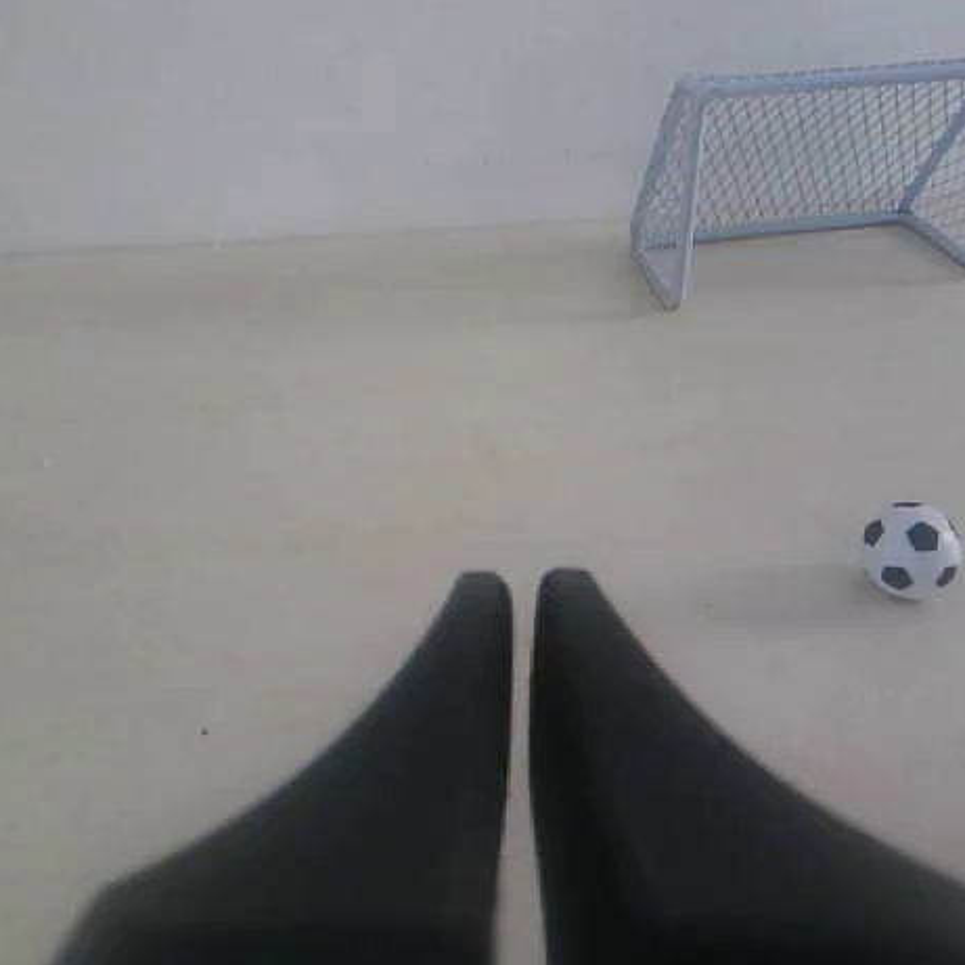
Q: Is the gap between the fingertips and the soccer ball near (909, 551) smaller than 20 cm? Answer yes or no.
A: no
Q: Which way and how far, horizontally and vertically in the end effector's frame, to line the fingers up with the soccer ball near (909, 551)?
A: right: 13.6 cm, down: 10.2 cm
